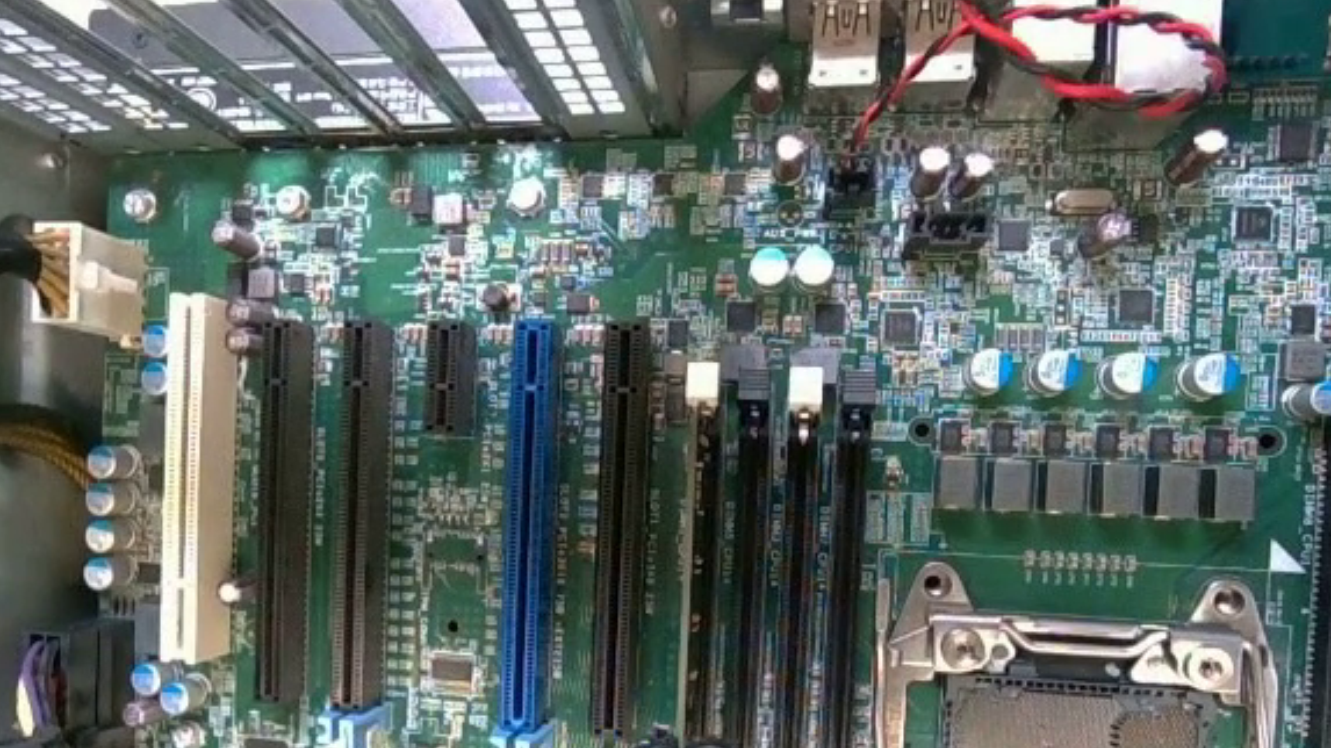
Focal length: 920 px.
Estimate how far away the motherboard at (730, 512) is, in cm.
20.3
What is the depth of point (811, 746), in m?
0.196
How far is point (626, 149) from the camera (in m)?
0.204
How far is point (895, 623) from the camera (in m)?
0.194
